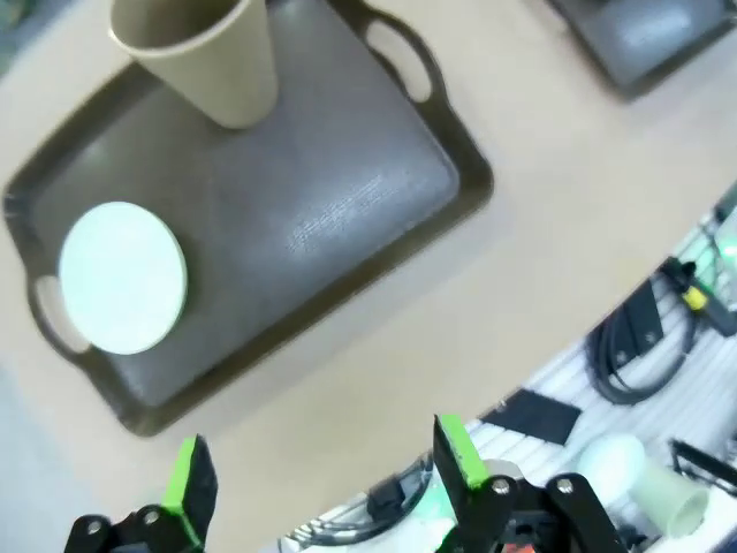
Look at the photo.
<question>camera distance: the surface at 118,381 less than the surface at 686,432?
Options: Yes | No</question>
<answer>Yes</answer>
<question>How far into the scene is the surface at 53,180, counting from the camera?
Options: 12.8 in | 23.4 in</question>
<answer>12.8 in</answer>
<question>What is the distance between the surface at 422,295 and the surface at 658,478, measured point to point?
Options: 32.6 in | 57.6 in | 18.4 in</question>
<answer>18.4 in</answer>
<question>Estimate the distance between the camera and the surface at 658,478.
Options: 66.7 in | 17.4 in | 34.0 in</question>
<answer>17.4 in</answer>
<question>Tell me the distance between the camera and the surface at 97,532.
Options: 13.2 in | 3.2 in | 26.8 in | 6.5 in</question>
<answer>3.2 in</answer>
<question>How much distance separates the camera from the surface at 166,525?
Options: 1.9 in | 3.6 in | 12.8 in | 6.8 in</question>
<answer>3.6 in</answer>
